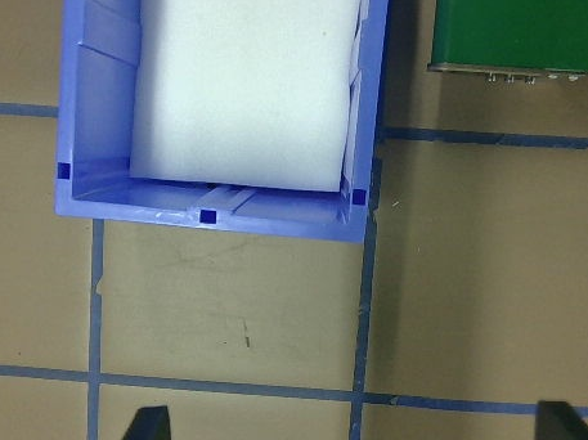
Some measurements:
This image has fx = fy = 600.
Tell me the distance between the spot at (55, 242) and the spot at (416, 358). In millimetres, please. Just the number.
342
Tell me if the spot at (476, 94) is beyond 700 mm from the camera. Return a boolean.
false
How do the spot at (362, 196) and the spot at (552, 354) compare, which is closer to the camera?
spot at (362, 196)
Camera-to-spot at (55, 242) range, in millimetres? Just the number.
544
So how far is the spot at (183, 98) from the spot at (476, 94), in millimetres? Just the number.
247
What's the straight distance from the spot at (362, 196) over to the spot at (552, 354), in millimetres? Just the number.
269
How far from the camera would you say the spot at (416, 358) is, in millimetres? Just the number.
538
How far does the camera sit from the spot at (183, 98), in millimetres? Just the number.
492
